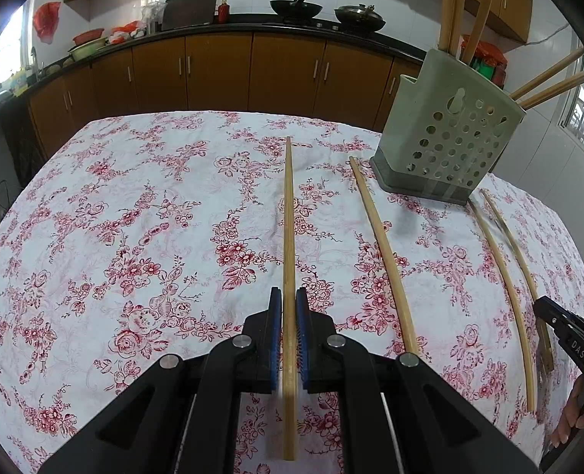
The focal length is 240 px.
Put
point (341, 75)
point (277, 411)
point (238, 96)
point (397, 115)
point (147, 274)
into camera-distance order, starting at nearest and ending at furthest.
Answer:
point (277, 411) → point (147, 274) → point (397, 115) → point (341, 75) → point (238, 96)

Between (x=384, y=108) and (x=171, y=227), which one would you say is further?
(x=384, y=108)

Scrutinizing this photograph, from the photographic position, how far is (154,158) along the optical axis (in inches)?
7.95

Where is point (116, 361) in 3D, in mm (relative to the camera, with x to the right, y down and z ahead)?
(-96, 69, 89)

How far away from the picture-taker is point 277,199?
0.184m

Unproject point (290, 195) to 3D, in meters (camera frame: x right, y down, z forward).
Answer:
(-0.001, -0.033, 0.186)

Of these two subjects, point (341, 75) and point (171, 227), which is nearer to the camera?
point (171, 227)

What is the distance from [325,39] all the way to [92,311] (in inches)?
53.35

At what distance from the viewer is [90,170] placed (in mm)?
182

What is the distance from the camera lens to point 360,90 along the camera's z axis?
1104mm

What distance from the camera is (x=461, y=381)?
4.07 inches

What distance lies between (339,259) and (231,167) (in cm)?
12.6

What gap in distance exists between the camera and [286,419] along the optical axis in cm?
8.9

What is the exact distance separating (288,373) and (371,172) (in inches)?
8.03

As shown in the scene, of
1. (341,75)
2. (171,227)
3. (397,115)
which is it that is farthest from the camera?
(341,75)

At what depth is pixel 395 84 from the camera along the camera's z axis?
3.436 ft

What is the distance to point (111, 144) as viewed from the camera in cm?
21.5

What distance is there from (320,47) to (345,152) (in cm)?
112.2

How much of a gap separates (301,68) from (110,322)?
4.375 feet

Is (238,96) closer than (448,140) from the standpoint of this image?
No

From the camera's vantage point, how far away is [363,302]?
0.137 metres

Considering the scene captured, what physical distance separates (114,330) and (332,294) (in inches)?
5.24

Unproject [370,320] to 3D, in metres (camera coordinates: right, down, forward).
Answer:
(0.047, 0.050, 0.129)
